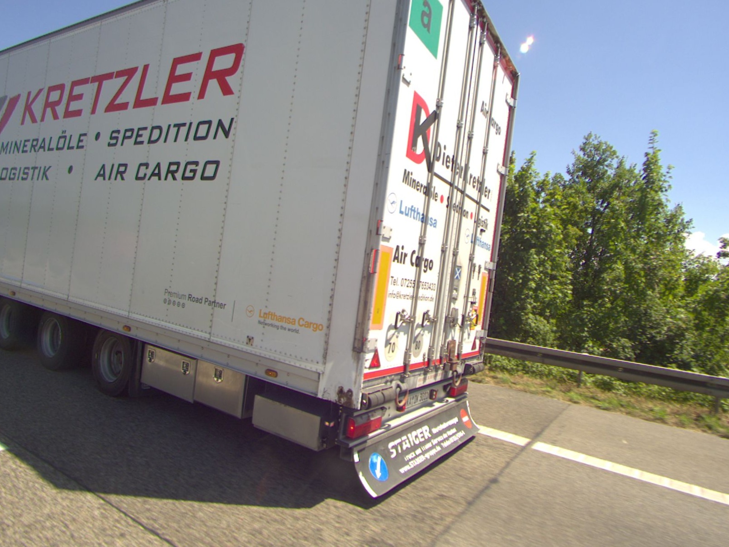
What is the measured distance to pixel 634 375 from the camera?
740cm

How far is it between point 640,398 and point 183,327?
7.69 metres

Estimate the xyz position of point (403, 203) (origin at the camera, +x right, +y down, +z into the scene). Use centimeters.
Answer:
(25, -43, 287)

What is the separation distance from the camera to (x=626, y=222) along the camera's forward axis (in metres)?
13.3

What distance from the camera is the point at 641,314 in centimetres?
1037

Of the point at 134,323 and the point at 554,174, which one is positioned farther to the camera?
the point at 134,323

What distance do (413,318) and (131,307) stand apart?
2.99 meters

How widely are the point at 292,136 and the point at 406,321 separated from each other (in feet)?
5.30

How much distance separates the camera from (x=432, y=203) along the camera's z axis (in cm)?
276

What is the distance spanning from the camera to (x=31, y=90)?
5.88 m

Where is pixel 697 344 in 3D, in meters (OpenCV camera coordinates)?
(7.98, 1.64, 10.56)

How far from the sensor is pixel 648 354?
10.0 m

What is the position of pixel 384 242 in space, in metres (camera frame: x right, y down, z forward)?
(0.13, -0.19, 2.93)

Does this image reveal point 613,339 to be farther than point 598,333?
No

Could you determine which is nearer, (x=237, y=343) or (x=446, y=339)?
(x=446, y=339)

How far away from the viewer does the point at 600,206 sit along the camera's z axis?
16628mm

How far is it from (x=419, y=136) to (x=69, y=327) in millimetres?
4891

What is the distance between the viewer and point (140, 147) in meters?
4.46

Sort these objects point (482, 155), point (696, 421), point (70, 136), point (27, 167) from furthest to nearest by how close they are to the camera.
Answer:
1. point (696, 421)
2. point (27, 167)
3. point (70, 136)
4. point (482, 155)

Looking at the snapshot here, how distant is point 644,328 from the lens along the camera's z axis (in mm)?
10241

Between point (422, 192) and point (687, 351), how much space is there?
9929 millimetres

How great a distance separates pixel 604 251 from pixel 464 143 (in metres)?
15.5

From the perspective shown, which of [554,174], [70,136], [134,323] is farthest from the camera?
[70,136]
